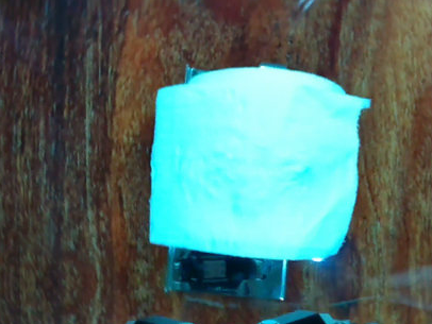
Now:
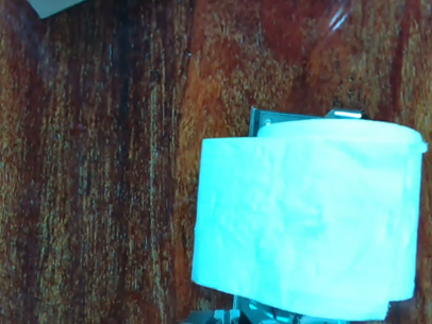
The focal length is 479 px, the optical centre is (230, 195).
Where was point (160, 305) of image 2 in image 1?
[96, 266]
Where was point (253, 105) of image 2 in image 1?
[191, 66]
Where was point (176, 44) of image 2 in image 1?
[113, 1]
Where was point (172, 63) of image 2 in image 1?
[110, 21]
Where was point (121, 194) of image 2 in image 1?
[56, 154]
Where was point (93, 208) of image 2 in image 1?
[27, 167]
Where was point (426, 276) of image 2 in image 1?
[361, 237]
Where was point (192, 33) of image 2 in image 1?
out of view
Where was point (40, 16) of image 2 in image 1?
out of view
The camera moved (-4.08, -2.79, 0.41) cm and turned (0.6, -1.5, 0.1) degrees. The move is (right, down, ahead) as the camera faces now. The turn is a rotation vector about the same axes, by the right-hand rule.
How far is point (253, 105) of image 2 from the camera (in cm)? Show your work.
Match in image 1: (191, 66)
Lens distortion: small
Without the rotation = (191, 66) rotated by (-0.6, 1.5, -0.1) degrees = (203, 72)
Disparity in x = 203 − 253 = -50 px
Pixels from centre = 203 − 230 = -27 px
Depth = (focal length × move right − pixels from centre × move ahead) / disparity = (479 × (-4.08) − (-27) × 0.41) / (-50) = (-1954.32 − (-11.07)) / (-50) = -1943.25 / (-50) = 38.9 cm
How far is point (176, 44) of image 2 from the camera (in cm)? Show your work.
Match in image 1: (113, 1)
Lens distortion: small
Without the rotation = (113, 1) rotated by (-0.6, 1.5, -0.1) degrees = (126, 8)
Disparity in x = 126 − 176 = -50 px
Pixels from centre = 126 − 230 = -104 px
Depth = (focal length × move right − pixels from centre × move ahead) / disparity = (479 × (-4.08) − (-104) × 0.41) / (-50) = (-1954.32 − (-42.64)) / (-50) = -1911.68 / (-50) = 38.2 cm
